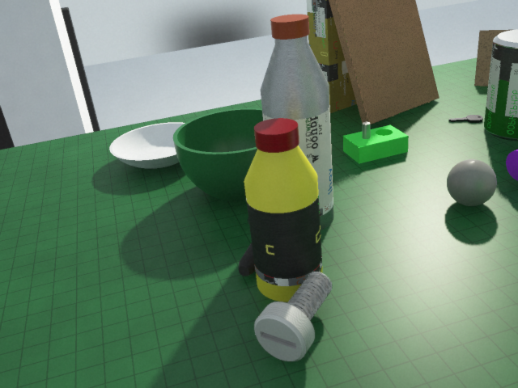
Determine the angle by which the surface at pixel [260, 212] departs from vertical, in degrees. 1
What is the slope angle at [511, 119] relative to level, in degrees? 90
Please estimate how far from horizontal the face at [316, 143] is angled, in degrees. 90
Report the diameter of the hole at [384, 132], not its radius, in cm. 2
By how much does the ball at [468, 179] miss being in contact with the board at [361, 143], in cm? 10
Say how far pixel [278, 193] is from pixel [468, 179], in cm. 21
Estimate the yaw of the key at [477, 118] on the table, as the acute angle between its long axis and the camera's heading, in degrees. 81
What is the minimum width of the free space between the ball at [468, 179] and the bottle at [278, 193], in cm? 15
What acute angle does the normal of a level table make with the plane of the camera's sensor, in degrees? 28
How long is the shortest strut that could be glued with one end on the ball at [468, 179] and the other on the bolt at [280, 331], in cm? 17
